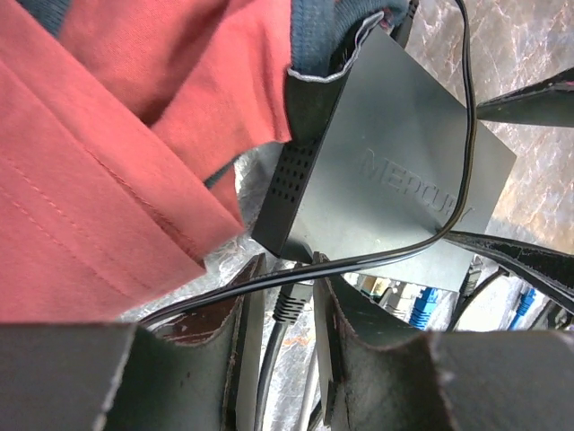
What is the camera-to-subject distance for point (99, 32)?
9.3cm

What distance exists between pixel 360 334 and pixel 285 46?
0.083 metres

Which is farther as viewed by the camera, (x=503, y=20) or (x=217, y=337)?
(x=503, y=20)

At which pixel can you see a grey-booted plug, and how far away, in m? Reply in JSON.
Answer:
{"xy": [294, 301], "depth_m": 0.165}

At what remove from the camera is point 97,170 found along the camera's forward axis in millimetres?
93

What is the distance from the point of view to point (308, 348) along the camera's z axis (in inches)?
8.14

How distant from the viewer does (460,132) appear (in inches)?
7.33

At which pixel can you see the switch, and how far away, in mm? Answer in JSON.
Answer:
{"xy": [395, 171], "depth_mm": 166}

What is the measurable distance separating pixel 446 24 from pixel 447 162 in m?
0.078

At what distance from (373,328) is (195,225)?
0.220 feet

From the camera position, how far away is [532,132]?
0.289 meters

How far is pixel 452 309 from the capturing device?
29.9cm

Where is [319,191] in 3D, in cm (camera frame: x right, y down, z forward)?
(1.1, -1.0, 14.4)

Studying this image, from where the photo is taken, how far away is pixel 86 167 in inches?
3.60

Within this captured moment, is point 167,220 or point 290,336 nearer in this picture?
point 167,220

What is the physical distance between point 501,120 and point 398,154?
0.280 ft

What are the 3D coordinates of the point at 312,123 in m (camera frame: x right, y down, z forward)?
(0.007, -0.034, 0.128)

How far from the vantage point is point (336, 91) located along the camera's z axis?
5.24 inches

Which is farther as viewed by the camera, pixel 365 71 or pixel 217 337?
pixel 365 71

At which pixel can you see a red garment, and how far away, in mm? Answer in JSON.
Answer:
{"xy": [117, 153], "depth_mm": 95}
